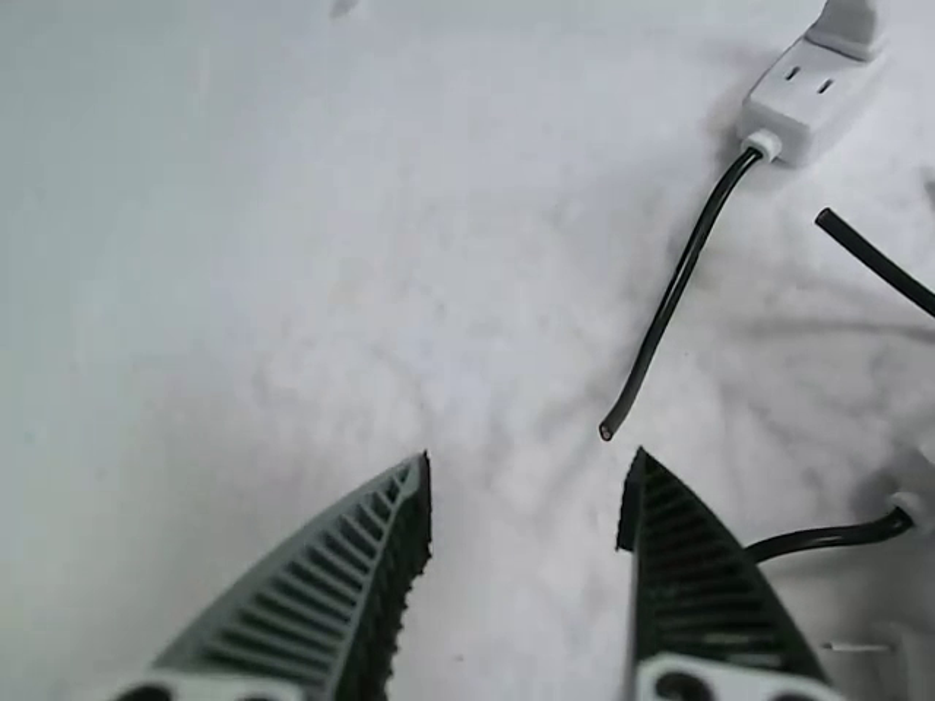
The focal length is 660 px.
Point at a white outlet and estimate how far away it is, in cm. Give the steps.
Pixel: (807, 101)
Opposite edges: (771, 67), (848, 125)
Apparent size = √((848 − 771)² + (125 − 67)²) = 96 px
True size ≈ 2.9 cm
Depth = focal length × true size / apparent size = 660 × 2.9 / 96 = 19.9 cm
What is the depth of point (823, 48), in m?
0.206
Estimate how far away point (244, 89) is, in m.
0.261
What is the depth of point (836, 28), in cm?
19.9
